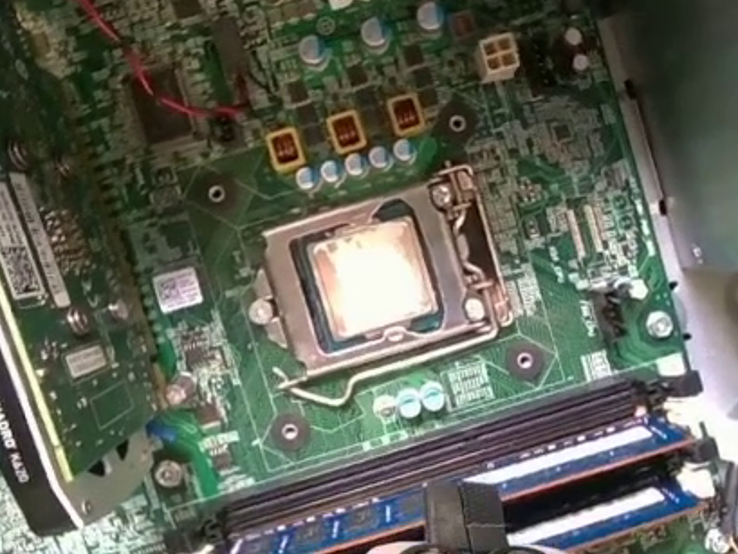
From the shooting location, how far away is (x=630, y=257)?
0.216 m

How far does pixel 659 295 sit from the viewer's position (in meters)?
0.217

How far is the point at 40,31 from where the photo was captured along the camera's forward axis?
0.702 ft

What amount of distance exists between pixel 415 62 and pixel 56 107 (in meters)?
0.103

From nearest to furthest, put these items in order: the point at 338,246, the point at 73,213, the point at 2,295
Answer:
the point at 2,295, the point at 73,213, the point at 338,246

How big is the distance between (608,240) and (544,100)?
4.7 cm

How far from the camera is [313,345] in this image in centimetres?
21.2

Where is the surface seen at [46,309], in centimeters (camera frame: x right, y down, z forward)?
(-7.1, 0.7, 15.9)

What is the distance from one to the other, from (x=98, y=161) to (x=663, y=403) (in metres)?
0.182

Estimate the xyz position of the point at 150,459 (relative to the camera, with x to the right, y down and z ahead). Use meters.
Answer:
(-0.060, 0.050, 0.197)

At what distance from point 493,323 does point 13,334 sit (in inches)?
5.06

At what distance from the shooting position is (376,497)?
0.691 feet

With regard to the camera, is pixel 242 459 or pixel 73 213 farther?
pixel 242 459

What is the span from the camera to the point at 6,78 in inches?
6.93

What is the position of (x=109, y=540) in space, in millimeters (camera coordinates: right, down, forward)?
(-79, 81, 219)

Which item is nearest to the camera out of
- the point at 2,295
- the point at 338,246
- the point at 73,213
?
the point at 2,295

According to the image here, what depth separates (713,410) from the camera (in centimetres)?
22.6

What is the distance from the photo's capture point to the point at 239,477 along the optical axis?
21.8 cm

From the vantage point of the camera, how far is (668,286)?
0.712 feet

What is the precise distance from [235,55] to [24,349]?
4.25 inches

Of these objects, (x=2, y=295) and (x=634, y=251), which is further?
(x=634, y=251)

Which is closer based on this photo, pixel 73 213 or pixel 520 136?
pixel 73 213

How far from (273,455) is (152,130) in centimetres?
10.4
